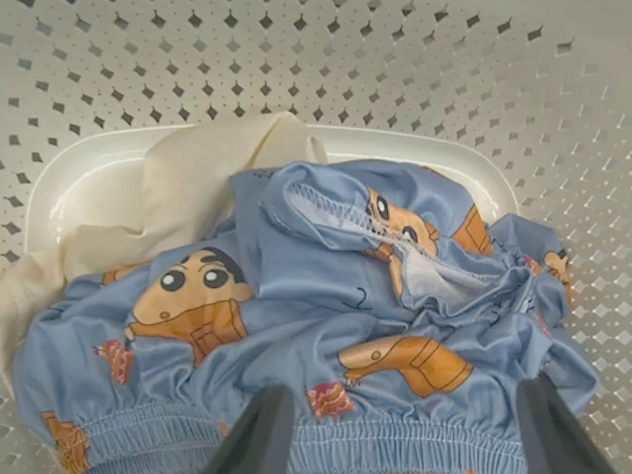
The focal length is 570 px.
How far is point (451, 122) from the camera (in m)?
0.247
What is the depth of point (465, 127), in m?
0.248
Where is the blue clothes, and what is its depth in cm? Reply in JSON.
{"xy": [352, 334], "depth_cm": 17.0}
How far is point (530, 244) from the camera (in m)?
0.242
